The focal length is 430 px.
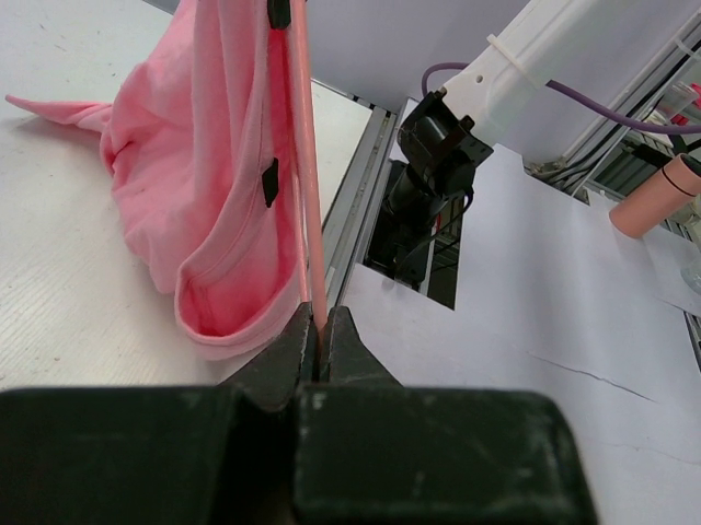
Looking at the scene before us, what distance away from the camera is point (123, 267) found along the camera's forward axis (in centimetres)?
36.5

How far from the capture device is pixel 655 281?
660mm

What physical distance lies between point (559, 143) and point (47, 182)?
719mm

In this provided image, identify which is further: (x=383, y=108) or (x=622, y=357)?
(x=383, y=108)

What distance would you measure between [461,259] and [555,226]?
0.219m

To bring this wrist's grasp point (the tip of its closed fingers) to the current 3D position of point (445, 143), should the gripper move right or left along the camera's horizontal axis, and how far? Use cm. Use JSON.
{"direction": "right", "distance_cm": 10.3}

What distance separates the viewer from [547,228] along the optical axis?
64.4 cm

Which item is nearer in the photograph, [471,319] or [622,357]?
[471,319]

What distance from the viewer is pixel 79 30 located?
1.763 feet

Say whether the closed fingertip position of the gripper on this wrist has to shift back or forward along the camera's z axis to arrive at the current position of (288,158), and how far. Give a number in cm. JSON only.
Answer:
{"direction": "forward", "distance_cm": 4.4}

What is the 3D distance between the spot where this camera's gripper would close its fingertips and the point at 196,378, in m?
0.221

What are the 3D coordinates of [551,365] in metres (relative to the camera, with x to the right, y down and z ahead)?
(0.235, 0.112, 0.480)

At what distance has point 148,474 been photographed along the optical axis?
3.1 cm

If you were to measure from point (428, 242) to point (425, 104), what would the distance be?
160 millimetres

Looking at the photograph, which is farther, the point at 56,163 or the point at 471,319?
the point at 471,319

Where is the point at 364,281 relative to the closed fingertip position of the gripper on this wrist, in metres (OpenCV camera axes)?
(0.028, -0.001, 0.299)

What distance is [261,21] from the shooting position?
0.150 metres

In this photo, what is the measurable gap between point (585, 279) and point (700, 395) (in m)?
0.192

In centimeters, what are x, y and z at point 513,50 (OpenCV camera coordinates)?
(14.6, -18.4, 36.3)

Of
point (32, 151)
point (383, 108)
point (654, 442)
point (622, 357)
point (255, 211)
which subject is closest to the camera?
point (255, 211)

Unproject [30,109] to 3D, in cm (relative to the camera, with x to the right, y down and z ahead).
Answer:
(-30.5, -15.3, 41.6)

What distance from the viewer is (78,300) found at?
0.335 metres

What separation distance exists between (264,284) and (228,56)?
0.382ft

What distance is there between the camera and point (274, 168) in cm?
19.4

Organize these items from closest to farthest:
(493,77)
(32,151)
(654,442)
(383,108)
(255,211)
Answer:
(255,211), (493,77), (32,151), (654,442), (383,108)

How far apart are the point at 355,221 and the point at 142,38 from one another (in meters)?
0.388

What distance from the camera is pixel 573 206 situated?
0.709m
